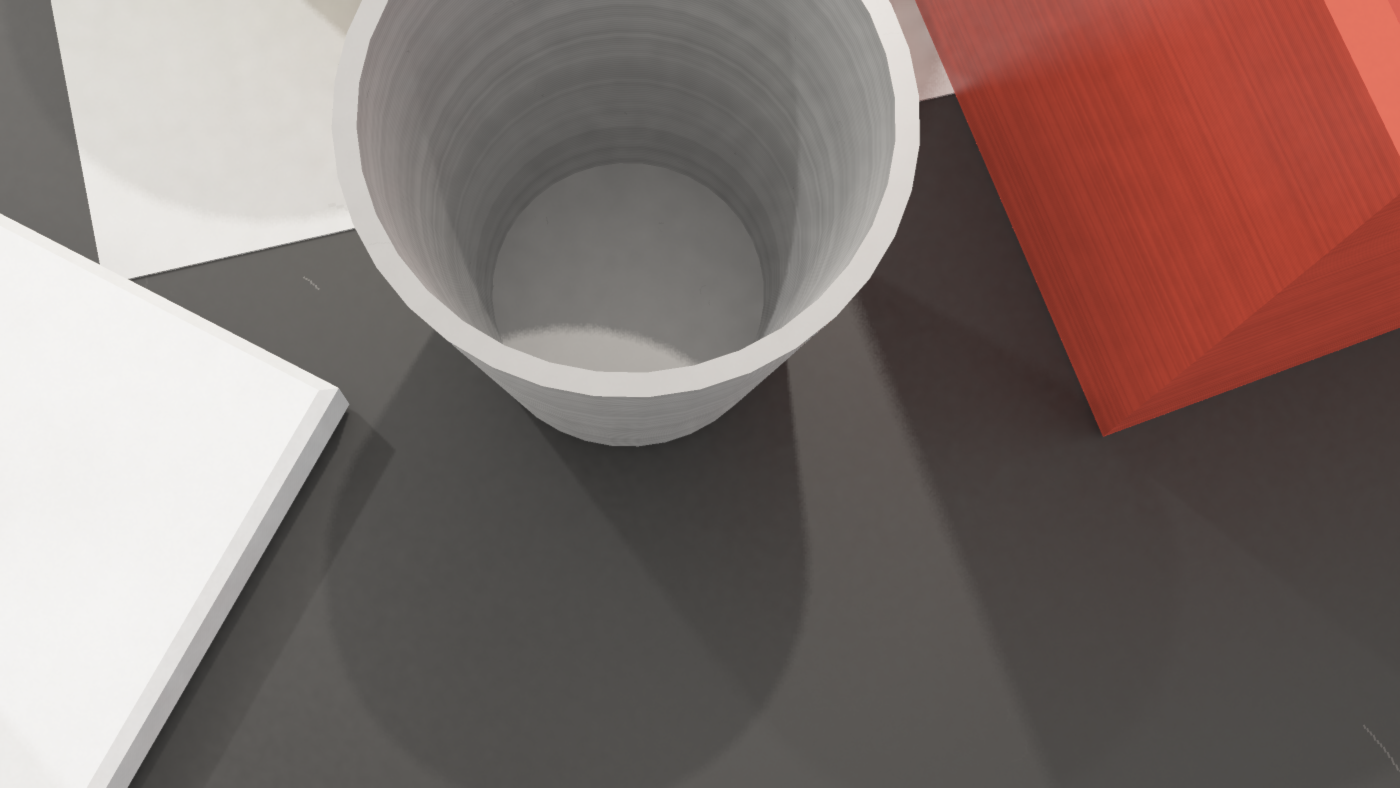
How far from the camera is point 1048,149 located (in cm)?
27.3

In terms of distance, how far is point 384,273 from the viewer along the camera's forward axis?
21.3 cm

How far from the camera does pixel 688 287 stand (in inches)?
11.55

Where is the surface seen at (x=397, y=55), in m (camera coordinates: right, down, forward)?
(-0.039, -0.044, 0.230)

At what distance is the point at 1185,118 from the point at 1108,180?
0.03 metres

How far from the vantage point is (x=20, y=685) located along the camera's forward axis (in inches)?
10.41

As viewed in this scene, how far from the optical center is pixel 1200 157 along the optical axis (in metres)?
0.22

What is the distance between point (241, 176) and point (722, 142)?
0.270 feet

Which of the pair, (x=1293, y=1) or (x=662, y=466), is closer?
(x=1293, y=1)

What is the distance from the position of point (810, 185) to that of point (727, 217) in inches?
1.47

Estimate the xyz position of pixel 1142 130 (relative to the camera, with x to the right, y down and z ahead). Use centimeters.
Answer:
(5.9, -3.5, 23.7)

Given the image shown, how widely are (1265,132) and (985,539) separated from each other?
103mm

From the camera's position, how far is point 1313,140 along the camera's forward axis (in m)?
0.19

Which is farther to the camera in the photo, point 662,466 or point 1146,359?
point 662,466

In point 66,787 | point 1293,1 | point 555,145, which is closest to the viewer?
point 1293,1

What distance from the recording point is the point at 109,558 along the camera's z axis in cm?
26.9

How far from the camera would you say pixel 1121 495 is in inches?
11.53

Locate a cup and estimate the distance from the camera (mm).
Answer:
(626, 188), 297 mm
